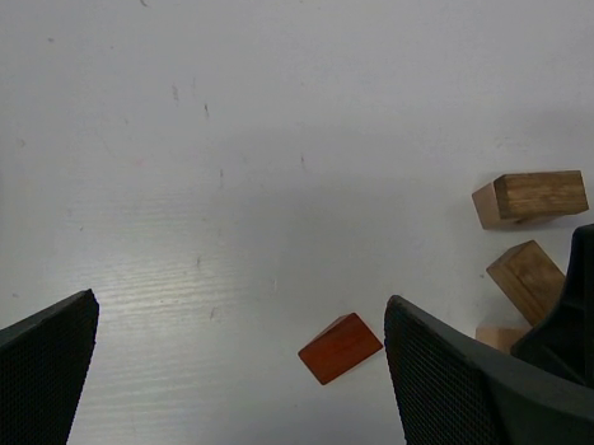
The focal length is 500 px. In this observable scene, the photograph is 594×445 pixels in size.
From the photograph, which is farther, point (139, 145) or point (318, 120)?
point (318, 120)

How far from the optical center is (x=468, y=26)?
1.450ft

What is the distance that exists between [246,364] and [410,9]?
32.4 centimetres

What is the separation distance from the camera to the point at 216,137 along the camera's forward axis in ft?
1.266

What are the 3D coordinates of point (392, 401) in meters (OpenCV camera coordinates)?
(0.068, 0.128, 0.357)

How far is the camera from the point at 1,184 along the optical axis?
35.4cm

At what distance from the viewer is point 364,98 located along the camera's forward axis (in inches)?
16.20

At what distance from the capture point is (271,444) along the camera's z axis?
0.338 metres

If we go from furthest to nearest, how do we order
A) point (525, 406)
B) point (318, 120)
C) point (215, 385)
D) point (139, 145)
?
point (318, 120) → point (139, 145) → point (215, 385) → point (525, 406)

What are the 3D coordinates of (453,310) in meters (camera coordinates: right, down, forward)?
(0.116, 0.066, 0.380)

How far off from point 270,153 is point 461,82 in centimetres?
17.3

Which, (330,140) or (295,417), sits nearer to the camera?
(295,417)

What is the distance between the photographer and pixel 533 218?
37.7 centimetres

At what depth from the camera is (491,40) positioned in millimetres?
442

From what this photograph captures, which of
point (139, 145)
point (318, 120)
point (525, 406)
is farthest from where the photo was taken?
point (318, 120)

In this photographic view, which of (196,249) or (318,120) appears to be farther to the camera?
(318,120)

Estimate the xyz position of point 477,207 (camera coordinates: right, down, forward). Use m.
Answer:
(0.140, -0.011, 0.400)

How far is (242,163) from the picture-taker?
1.260ft

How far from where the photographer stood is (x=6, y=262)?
0.342m

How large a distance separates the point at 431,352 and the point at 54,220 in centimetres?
32.3

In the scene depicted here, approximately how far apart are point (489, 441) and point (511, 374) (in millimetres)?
13

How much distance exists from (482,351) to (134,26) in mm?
390

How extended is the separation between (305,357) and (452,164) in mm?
192
